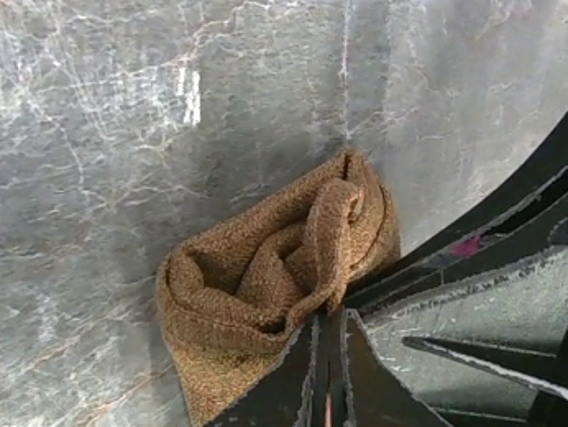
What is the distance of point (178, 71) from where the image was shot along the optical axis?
13.3 cm

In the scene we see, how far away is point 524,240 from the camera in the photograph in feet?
0.459

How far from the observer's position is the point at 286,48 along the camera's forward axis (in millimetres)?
149

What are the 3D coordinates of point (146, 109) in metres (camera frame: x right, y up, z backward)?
(-0.027, 0.020, -0.131)

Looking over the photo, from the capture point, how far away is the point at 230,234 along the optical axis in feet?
0.483

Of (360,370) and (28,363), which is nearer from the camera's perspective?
(360,370)

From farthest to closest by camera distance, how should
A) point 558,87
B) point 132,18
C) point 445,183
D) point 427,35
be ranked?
point 558,87
point 445,183
point 427,35
point 132,18

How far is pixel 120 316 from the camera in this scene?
5.64 inches

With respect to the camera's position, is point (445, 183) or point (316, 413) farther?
point (445, 183)

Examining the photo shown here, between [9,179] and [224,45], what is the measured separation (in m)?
0.050

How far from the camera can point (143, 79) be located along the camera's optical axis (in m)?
0.129

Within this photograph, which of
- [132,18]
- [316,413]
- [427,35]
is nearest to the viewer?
[316,413]

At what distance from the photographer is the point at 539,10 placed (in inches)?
8.40

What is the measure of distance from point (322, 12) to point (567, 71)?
13.4cm

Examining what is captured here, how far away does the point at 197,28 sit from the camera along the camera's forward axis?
0.133m

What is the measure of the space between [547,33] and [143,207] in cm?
16.1

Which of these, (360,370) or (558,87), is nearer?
(360,370)

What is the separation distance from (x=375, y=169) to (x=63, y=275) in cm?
9.1

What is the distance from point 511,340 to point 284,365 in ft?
0.222

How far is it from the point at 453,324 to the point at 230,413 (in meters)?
0.072

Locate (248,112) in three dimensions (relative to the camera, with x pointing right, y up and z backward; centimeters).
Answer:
(-0.8, 2.3, -14.8)

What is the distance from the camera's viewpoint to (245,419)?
0.279 feet

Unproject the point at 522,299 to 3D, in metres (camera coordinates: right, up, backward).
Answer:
(0.055, -0.020, -0.144)
